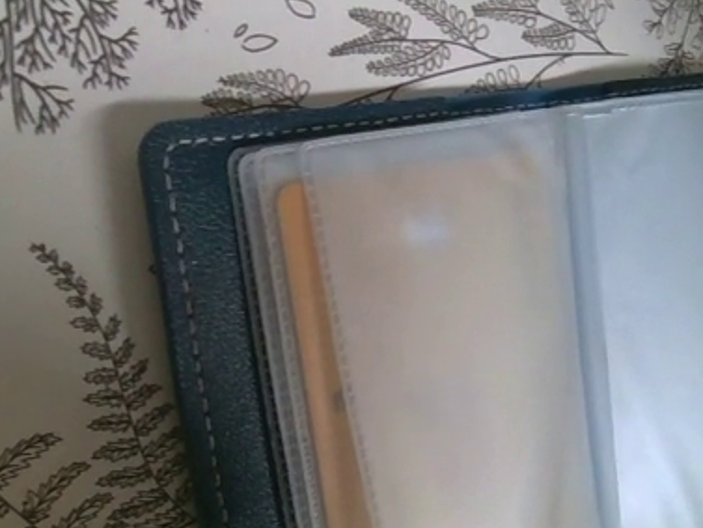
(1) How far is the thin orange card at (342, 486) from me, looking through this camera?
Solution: Estimated at 4.5 inches.
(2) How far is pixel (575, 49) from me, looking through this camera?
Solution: Estimated at 6.2 inches.
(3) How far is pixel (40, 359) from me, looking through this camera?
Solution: Estimated at 3.8 inches.
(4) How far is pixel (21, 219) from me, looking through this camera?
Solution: Estimated at 3.8 inches.
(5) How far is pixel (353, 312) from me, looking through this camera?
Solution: Estimated at 4.5 inches.
